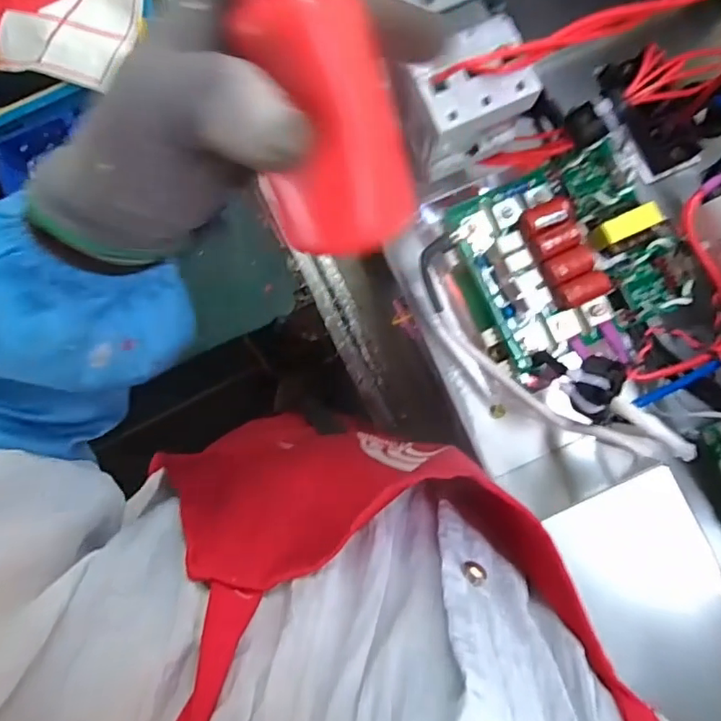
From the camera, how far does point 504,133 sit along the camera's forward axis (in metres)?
0.295

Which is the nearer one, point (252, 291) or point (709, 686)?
point (709, 686)

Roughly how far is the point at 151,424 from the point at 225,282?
1.489 feet

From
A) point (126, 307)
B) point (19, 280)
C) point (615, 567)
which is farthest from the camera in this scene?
point (615, 567)

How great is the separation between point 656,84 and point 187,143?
271 mm

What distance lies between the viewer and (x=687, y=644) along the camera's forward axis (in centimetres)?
30.5

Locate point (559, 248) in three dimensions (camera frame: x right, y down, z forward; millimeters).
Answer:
(120, -70, 321)

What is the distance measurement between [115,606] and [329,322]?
48.0 cm

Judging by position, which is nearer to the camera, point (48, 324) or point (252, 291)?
point (48, 324)

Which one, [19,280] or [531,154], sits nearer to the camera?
[19,280]

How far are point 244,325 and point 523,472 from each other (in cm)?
37.1

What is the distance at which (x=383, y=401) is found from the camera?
0.658m

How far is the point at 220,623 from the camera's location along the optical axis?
0.194 m

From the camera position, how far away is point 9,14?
0.566 meters

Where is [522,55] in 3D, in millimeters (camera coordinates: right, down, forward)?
(77, -147, 241)

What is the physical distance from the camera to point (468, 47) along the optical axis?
0.802ft

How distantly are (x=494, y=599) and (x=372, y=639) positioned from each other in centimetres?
5.7

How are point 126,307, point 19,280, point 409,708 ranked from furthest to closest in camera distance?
point 126,307, point 19,280, point 409,708

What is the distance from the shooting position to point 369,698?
0.582ft

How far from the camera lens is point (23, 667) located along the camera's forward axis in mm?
169

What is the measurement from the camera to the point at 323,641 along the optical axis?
0.627ft

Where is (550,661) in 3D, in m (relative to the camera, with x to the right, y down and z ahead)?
(0.067, 0.104, 0.209)

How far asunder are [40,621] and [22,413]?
0.126 metres
